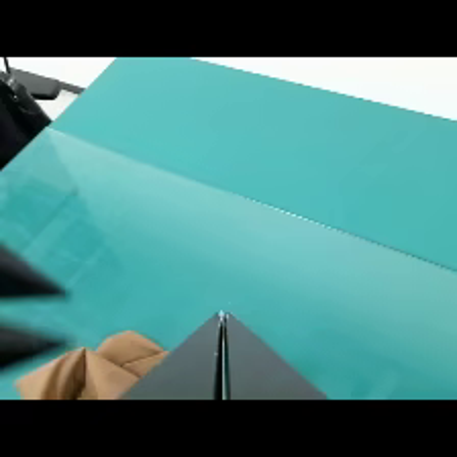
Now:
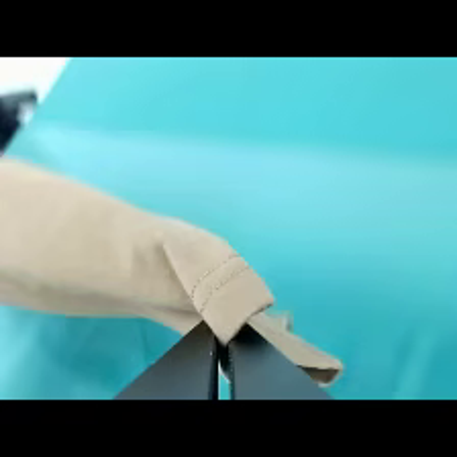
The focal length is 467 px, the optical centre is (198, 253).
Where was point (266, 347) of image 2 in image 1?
on the gripper
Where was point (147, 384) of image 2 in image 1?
on the gripper
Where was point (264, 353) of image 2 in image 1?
on the gripper
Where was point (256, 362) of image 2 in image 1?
on the gripper
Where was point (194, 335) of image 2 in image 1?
on the gripper
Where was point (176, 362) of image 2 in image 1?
on the gripper
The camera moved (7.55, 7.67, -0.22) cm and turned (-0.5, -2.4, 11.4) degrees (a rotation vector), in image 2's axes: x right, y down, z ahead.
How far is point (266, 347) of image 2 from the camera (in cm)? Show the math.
Same point in image 1: it moves with the camera, so can't triangulate
Depth ≈ 13.4 cm
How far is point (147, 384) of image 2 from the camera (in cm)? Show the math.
Same point in image 1: it moves with the camera, so can't triangulate
Depth ≈ 11.1 cm
